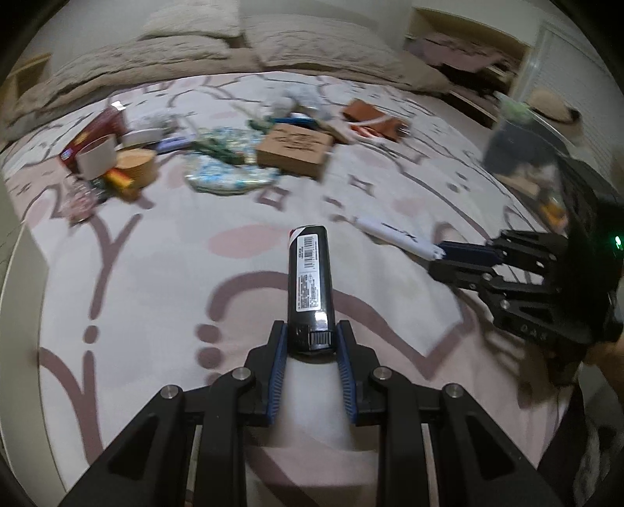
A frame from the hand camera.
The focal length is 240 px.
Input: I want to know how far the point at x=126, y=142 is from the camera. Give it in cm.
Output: I'd say 17.7 cm.
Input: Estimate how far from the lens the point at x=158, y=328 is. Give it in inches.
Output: It's 4.3 in away.
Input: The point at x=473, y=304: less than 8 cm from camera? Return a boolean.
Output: False
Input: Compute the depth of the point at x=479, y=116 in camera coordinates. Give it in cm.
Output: Its depth is about 83.1 cm.
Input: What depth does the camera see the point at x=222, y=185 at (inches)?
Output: Its depth is about 7.0 in.
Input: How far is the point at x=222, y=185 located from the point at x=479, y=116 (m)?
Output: My estimate is 1.380 m.
